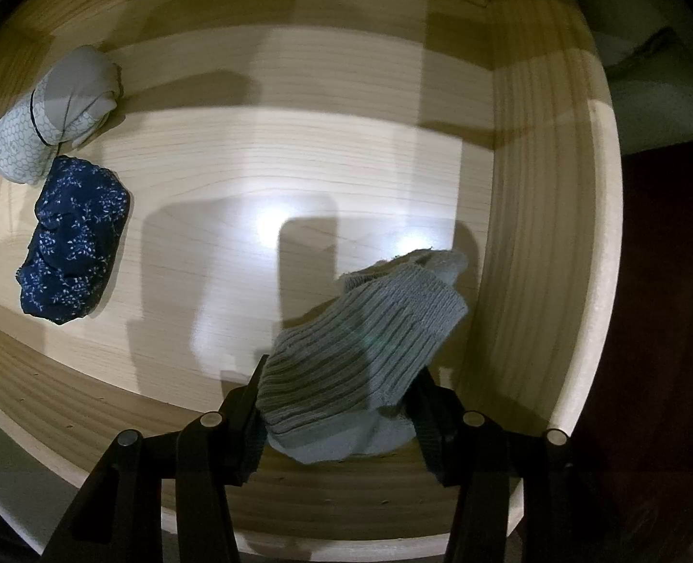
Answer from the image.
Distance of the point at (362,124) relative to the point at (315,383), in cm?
Roughly 10.2 cm.
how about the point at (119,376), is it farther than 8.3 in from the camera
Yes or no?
No.
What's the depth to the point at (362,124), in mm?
Roughly 112 mm.
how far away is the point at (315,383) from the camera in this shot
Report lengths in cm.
Roughly 9.1 cm.
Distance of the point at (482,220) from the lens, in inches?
Roughly 4.8 in.
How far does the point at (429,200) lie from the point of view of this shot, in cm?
Roughly 11.7 cm.
